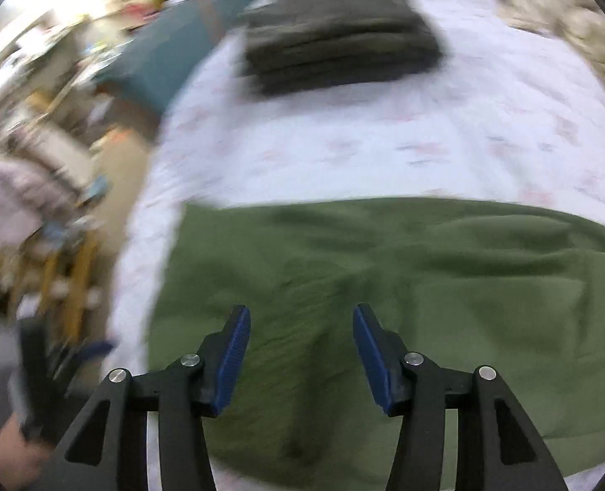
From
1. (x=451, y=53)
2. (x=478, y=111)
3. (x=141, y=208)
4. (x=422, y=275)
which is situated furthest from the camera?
(x=141, y=208)

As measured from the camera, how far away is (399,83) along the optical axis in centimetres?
30.5

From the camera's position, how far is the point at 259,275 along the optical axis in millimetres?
243

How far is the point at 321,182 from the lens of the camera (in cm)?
29.2

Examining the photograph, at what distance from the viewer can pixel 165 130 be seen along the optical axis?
0.438 meters

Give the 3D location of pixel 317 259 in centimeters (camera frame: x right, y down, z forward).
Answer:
(1.4, 1.3, 23.2)

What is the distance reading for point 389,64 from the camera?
27.7 centimetres

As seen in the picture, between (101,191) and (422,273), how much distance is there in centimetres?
220.3

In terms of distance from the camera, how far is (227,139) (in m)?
0.379

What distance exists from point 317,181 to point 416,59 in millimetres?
236

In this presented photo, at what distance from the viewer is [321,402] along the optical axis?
190 millimetres

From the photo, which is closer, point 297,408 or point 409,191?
point 297,408

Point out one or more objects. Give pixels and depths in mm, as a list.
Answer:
- pants (415, 302): 176 mm
- dark folded garment (340, 35): 253 mm

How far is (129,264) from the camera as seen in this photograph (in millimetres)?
349

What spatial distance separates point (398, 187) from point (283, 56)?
24.2cm

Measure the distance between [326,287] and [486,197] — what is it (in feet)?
0.623

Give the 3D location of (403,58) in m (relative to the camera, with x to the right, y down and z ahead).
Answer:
(0.139, -0.257, 0.263)

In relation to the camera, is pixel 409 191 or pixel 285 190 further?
pixel 285 190
